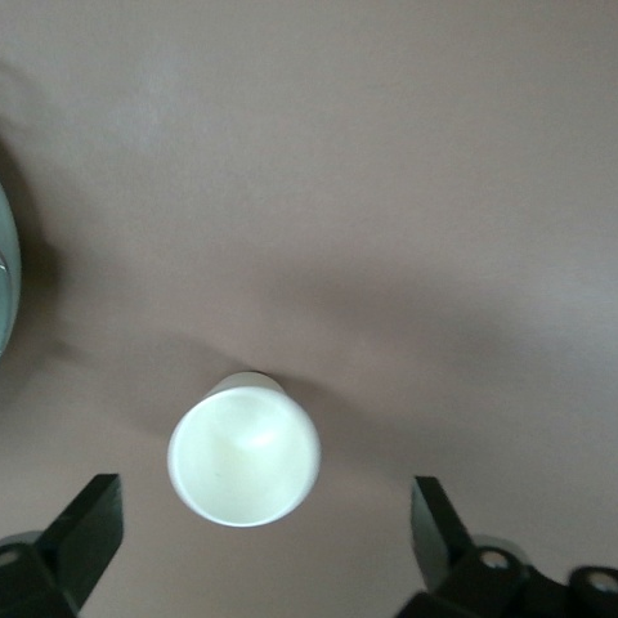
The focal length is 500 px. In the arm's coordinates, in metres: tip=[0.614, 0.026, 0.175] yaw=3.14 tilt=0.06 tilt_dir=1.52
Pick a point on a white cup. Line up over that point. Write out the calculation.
White cup: at (243, 457)
Where the gripper would land: (279, 400)
Gap right in the image ≈ -0.020 m
Gap up in the image ≈ -0.032 m
Image right, in the arm's axes = (cos(yaw), sin(yaw)) = (cos(3.14), sin(3.14)) = (-1.000, 0.002)
Image up, in the arm's axes = (-sin(yaw), cos(yaw)) = (-0.002, -1.000)
Move = gap right · image right + gap up · image up = -0.020 · (-1.000, 0.002) + (-0.032) · (-0.002, -1.000) = (0.020, 0.032) m
Goal = tip + move = (0.614, 0.026) + (0.020, 0.032) = (0.634, 0.058) m
Distance to move = √(0.020² + 0.032²) = 0.038 m
Lined up already (within 0.02 m)? 0.038 ≥ 0.02, so no
